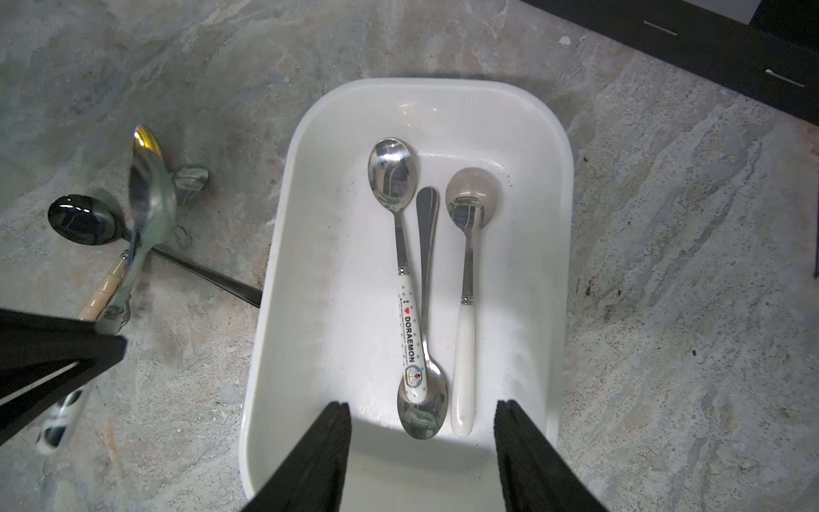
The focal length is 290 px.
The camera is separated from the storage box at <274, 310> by 0.169 m.
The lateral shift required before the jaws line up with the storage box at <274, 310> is 0.084 m left.
